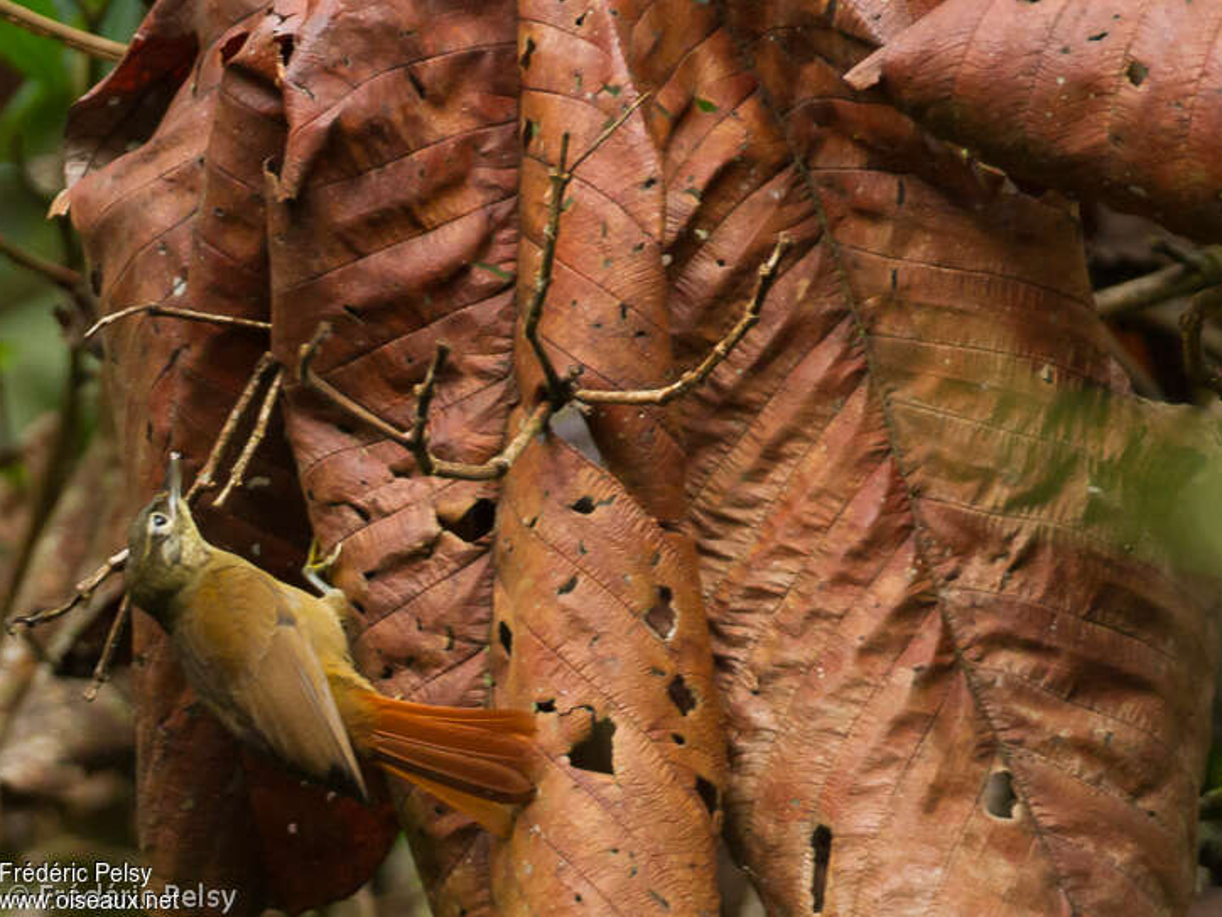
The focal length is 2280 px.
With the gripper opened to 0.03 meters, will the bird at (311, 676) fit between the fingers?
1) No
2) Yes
1
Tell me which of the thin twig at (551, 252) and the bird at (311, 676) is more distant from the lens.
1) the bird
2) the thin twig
1
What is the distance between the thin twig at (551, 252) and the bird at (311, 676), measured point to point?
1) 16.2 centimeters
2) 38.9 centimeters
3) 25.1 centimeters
3
